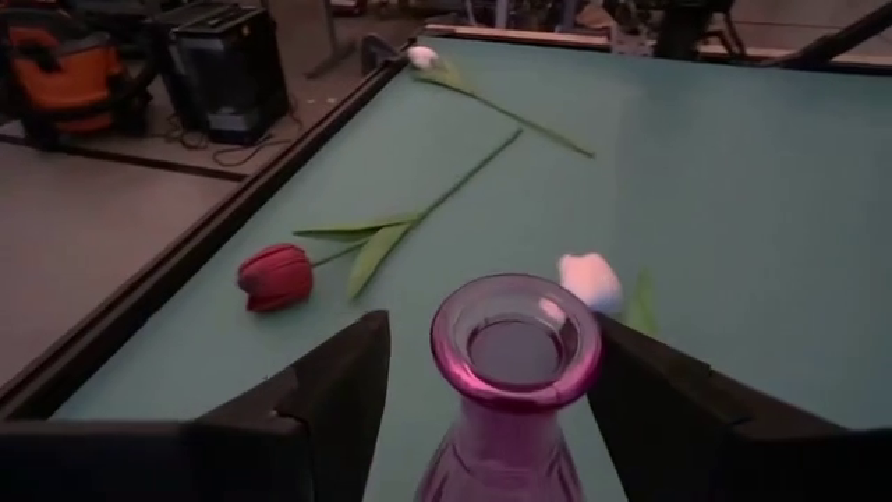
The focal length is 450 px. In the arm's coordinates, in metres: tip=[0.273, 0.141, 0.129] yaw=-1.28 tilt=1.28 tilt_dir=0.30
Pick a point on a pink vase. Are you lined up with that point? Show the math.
Pink vase: pixel (516, 353)
Going straight down, the gripper lands at: (490, 334)
Offset right in the picture ~ 0.004 m
Offset up in the picture ~ -0.014 m
Picture right, in the arm's axes = (cos(yaw), sin(yaw)) = (cos(-1.28), sin(-1.28)) = (0.287, -0.958)
Picture up, in the arm's axes = (-sin(yaw), cos(yaw)) = (0.958, 0.287)
Move = offset right * picture right + offset up * picture up = 0.004 * (0.287, -0.958) + (-0.014) * (0.958, 0.287) = (-0.012, -0.008) m
New position = tip + move = (0.273, 0.141) + (-0.012, -0.008) = (0.261, 0.133) m
Length of the move = sqrt((-0.012)**2 + (-0.008)**2) = 0.014 m
Lined up (within 0.02 m)? 0.014 < 0.02, so yes
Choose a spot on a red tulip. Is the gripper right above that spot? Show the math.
Red tulip: pixel (276, 271)
Going straight down, the gripper lands at: (490, 334)
Offset right in the picture ~ -0.117 m
Offset up in the picture ~ 0.137 m
Picture right, in the arm's axes = (cos(yaw), sin(yaw)) = (cos(-1.28), sin(-1.28)) = (0.287, -0.958)
Picture up, in the arm's axes = (-sin(yaw), cos(yaw)) = (0.958, 0.287)
Move = offset right * picture right + offset up * picture up = -0.117 * (0.287, -0.958) + 0.137 * (0.958, 0.287) = (0.098, 0.151) m
New position = tip + move = (0.273, 0.141) + (0.098, 0.151) = (0.371, 0.292) m
Length of the move = sqrt(0.098**2 + 0.151**2) = 0.180 m
Lined up (within 0.02 m)? 0.180 >= 0.02, so no
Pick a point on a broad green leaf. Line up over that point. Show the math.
Broad green leaf: pixel (382, 243)
Going straight down, the gripper lands at: (490, 334)
Offset right in the picture ~ -0.062 m
Offset up in the picture ~ 0.192 m
Picture right, in the arm's axes = (cos(yaw), sin(yaw)) = (cos(-1.28), sin(-1.28)) = (0.287, -0.958)
Picture up, in the arm's axes = (-sin(yaw), cos(yaw)) = (0.958, 0.287)
Move = offset right * picture right + offset up * picture up = -0.062 * (0.287, -0.958) + 0.192 * (0.958, 0.287) = (0.166, 0.114) m
New position = tip + move = (0.273, 0.141) + (0.166, 0.114) = (0.439, 0.255) m
Length of the move = sqrt(0.166**2 + 0.114**2) = 0.201 m
Lined up before the move (within 0.02 m)? 0.201 >= 0.02, so no
